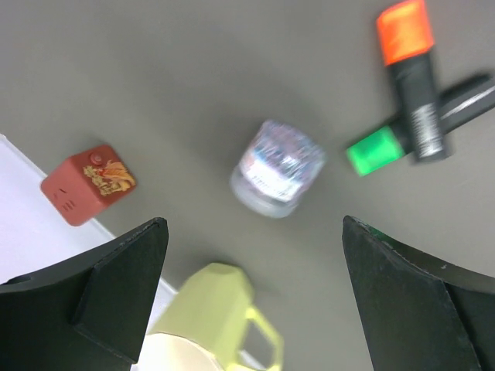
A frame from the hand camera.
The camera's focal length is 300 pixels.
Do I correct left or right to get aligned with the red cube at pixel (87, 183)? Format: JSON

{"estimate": "left"}

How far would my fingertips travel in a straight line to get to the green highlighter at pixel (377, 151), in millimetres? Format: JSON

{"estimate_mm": 133}

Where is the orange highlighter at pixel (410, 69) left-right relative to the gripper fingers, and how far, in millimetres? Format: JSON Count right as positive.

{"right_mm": 103}

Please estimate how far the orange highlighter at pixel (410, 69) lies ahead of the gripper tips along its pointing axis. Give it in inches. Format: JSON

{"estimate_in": 4.1}

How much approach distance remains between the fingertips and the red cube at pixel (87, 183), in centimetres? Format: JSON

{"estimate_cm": 9.7}

